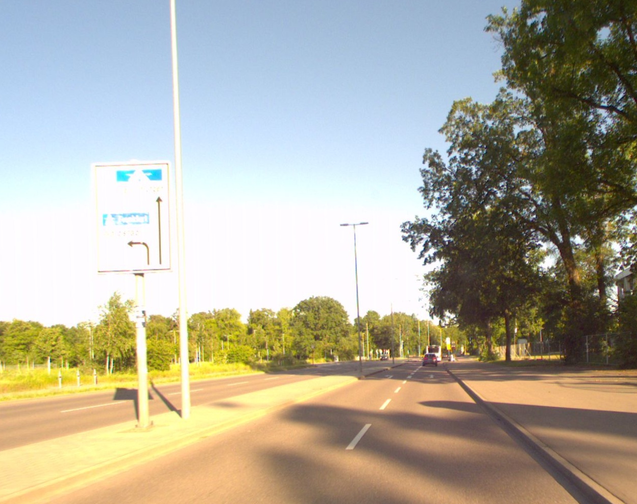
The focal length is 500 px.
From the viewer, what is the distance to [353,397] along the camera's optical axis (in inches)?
668

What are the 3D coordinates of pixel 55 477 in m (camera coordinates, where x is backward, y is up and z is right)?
(-6.24, -2.68, -3.11)

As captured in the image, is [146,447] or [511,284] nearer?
[146,447]

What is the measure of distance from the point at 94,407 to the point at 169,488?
12.2 m

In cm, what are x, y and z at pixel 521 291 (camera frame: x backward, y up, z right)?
(-3880, -292, 1676)

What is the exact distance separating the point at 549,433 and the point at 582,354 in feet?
93.8

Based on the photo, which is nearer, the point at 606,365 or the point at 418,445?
the point at 418,445

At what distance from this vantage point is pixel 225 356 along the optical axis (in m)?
62.9

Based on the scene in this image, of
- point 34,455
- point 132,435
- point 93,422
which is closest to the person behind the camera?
point 34,455

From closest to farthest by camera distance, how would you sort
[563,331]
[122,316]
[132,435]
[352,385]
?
[132,435]
[352,385]
[563,331]
[122,316]

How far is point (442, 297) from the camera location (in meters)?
46.6

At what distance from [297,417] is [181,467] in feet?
17.5

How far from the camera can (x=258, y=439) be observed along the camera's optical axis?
9.00m

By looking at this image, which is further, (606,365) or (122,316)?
(122,316)

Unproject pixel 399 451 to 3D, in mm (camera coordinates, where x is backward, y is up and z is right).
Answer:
(-7353, -3075, 1272)

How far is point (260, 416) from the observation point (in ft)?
41.5

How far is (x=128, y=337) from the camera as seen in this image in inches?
1518

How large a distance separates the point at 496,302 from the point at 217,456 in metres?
44.5

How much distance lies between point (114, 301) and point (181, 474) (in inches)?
1313

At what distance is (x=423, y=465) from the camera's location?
6.36 meters

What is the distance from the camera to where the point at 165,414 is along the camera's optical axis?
1276cm

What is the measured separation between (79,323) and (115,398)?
1981 centimetres

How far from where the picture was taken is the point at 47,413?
15.4 meters
